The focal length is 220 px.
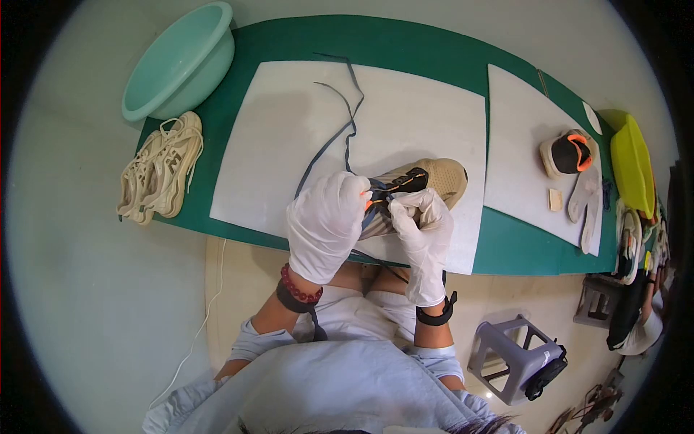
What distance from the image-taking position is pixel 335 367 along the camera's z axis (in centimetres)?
23.6

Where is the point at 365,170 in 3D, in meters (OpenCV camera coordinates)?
(0.034, -0.076, 0.368)

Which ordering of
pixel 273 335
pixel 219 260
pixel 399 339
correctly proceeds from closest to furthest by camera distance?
1. pixel 273 335
2. pixel 399 339
3. pixel 219 260

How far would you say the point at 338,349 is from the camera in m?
0.267

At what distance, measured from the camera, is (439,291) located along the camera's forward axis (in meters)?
0.271

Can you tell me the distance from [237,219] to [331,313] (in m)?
0.295

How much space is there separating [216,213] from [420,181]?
14.62 inches

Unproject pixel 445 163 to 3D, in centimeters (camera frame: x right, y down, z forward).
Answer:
(14.7, -7.8, 29.8)

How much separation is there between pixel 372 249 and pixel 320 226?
0.156 meters

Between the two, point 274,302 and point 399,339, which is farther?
point 399,339

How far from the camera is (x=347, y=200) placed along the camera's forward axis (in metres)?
0.228

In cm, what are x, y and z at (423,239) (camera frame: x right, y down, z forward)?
(9.3, 2.8, 25.7)

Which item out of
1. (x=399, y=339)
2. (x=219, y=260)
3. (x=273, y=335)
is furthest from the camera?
(x=219, y=260)

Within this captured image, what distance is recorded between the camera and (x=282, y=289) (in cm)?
28.3

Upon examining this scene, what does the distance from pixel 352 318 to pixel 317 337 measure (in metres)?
0.106

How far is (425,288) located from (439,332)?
100 millimetres

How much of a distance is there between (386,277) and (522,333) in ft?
3.927

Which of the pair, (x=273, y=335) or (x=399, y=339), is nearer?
(x=273, y=335)

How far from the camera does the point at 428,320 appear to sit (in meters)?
0.289

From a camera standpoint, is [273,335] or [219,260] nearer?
[273,335]

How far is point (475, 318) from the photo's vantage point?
0.987m

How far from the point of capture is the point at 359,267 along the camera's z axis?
1.971ft

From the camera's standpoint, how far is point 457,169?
0.294m
